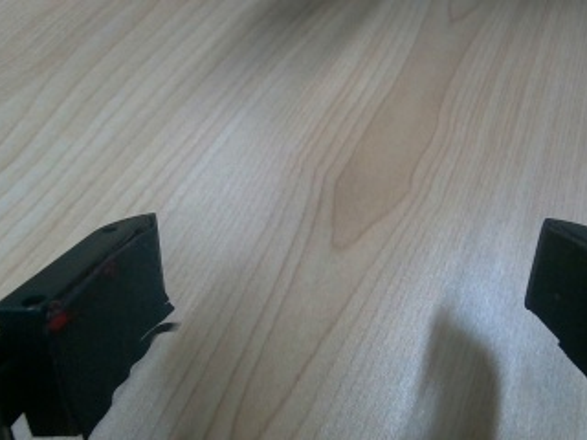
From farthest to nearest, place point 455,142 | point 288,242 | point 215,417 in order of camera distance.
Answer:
point 455,142
point 288,242
point 215,417

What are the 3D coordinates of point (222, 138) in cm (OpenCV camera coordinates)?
(-2.5, -2.9, 14.1)

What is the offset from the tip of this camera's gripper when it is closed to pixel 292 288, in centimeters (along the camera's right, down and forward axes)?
(-1.4, 1.2, 0.0)

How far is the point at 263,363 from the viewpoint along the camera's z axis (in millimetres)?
103

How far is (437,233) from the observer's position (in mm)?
123

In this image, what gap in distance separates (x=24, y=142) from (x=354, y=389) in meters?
0.134

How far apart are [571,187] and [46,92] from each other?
19.1cm

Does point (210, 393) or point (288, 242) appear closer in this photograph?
point (210, 393)

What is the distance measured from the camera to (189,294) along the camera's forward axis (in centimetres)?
11.2

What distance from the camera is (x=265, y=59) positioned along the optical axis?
0.162m

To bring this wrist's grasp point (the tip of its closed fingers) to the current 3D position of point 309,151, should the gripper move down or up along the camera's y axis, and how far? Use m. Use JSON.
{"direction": "up", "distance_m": 0.031}

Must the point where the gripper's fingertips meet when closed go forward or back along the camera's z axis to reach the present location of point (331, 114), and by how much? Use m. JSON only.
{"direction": "forward", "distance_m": 0.034}

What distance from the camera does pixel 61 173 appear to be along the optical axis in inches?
5.22

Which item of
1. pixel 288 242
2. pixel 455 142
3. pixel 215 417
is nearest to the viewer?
pixel 215 417

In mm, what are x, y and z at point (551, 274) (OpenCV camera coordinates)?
(57, 12, 85)

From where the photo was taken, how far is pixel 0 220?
0.404ft

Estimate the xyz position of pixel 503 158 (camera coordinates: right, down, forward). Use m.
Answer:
(0.075, -0.022, 0.138)

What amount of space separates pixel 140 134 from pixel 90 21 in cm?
7.2

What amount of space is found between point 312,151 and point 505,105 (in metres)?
0.079

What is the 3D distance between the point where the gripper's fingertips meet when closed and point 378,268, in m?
0.014

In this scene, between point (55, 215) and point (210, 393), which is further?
point (55, 215)

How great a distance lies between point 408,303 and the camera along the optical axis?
11.1 centimetres

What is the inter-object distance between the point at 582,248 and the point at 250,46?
140 millimetres

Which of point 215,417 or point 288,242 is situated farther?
point 288,242

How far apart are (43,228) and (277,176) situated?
0.240 ft

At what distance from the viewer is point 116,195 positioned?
0.128 metres

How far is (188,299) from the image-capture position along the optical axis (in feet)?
0.366
